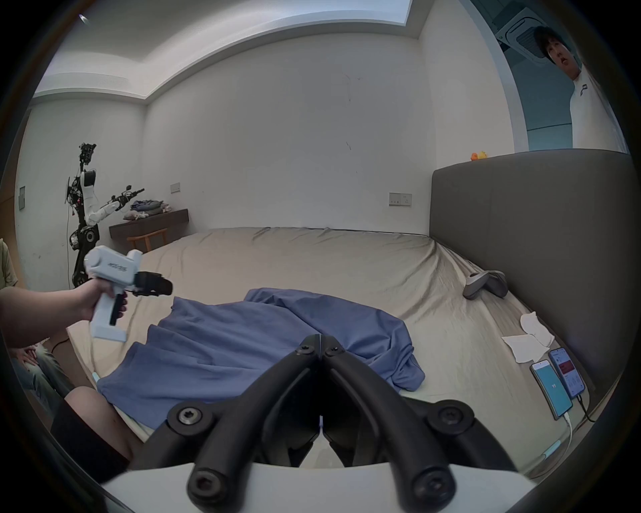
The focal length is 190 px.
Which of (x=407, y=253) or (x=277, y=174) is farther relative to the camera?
(x=277, y=174)

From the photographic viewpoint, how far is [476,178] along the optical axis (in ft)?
2.02

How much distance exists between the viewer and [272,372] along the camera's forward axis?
7.0 centimetres

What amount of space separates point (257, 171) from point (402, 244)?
122.4cm

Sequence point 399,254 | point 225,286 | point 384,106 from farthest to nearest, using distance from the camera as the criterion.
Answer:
point 384,106
point 399,254
point 225,286

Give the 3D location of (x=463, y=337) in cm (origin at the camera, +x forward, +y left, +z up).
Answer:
(32.1, -32.1, -18.1)

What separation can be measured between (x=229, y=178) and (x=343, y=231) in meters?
1.09

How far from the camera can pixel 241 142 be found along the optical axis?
133.1cm

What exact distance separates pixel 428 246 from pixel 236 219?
1.53 metres

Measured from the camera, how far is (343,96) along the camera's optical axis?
1098 millimetres

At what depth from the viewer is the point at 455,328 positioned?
35.4 cm

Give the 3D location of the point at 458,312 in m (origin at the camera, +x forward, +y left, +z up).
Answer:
(0.410, -0.372, -0.149)

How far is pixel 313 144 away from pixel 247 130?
0.60 metres

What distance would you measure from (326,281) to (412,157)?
1.18m

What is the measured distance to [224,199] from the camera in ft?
5.01

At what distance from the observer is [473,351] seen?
276 millimetres

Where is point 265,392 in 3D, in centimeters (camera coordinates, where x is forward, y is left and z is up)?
(5.7, 2.0, -5.0)

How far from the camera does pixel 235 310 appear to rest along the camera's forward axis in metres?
0.37

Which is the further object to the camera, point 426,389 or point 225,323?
point 225,323

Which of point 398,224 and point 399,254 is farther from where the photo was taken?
point 398,224

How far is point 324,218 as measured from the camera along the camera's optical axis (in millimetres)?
1445

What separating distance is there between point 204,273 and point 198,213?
1.30 meters

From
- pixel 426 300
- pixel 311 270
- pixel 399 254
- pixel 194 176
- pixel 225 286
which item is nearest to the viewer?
pixel 426 300
